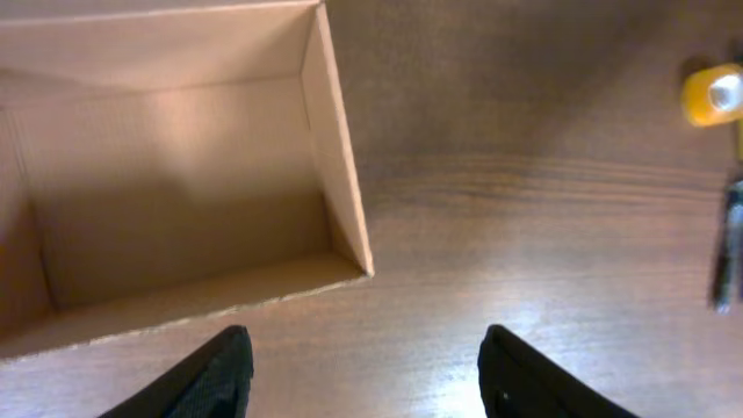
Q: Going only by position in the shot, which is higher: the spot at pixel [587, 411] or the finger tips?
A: the finger tips
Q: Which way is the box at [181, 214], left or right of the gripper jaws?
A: left
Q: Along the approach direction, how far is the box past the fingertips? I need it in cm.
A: 15.7 centimetres
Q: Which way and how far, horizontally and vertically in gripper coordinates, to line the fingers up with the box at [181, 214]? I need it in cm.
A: 12.9 centimetres left and 4.3 centimetres down
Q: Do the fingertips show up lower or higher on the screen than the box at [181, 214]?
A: lower
